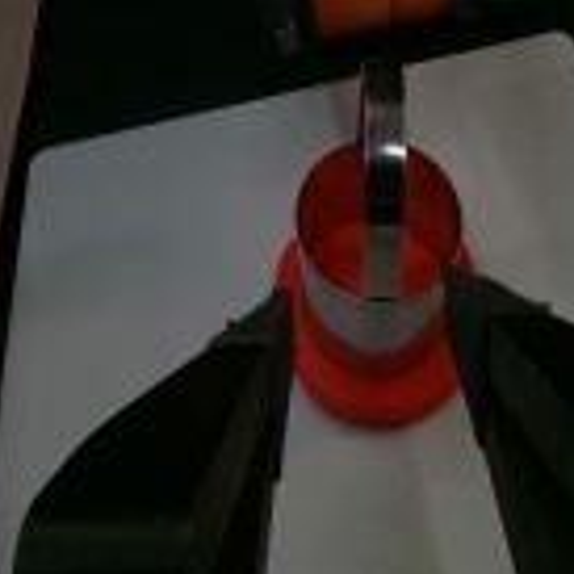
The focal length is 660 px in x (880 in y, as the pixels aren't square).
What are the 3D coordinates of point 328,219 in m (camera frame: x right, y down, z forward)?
(0.015, -0.017, 0.226)

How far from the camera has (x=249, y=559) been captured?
0.11 metres

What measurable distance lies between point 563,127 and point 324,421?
0.16m

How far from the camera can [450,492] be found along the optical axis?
8.24 inches

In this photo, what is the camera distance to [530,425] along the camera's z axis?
10.1 cm

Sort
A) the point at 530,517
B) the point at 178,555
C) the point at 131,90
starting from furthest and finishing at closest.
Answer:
the point at 131,90
the point at 530,517
the point at 178,555

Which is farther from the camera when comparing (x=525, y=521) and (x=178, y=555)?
(x=525, y=521)

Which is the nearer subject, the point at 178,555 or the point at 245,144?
the point at 178,555

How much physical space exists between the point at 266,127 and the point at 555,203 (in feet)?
0.44

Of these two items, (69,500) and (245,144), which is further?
(245,144)

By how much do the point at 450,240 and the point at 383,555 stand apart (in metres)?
0.08

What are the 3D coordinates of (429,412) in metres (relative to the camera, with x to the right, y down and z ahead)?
(0.048, 0.032, 0.221)

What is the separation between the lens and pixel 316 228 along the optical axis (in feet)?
0.73

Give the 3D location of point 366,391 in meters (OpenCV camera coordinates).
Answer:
(0.027, 0.026, 0.219)

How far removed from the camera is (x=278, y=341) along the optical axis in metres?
0.12

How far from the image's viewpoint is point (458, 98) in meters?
0.31

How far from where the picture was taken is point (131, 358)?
0.827 ft

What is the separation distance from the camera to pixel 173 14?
371mm

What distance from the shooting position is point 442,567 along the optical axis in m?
0.20

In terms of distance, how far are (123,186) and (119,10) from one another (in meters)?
0.12

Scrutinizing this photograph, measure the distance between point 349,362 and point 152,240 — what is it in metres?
0.10

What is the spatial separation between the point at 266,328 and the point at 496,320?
0.04m

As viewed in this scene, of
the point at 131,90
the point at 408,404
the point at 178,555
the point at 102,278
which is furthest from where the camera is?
the point at 131,90
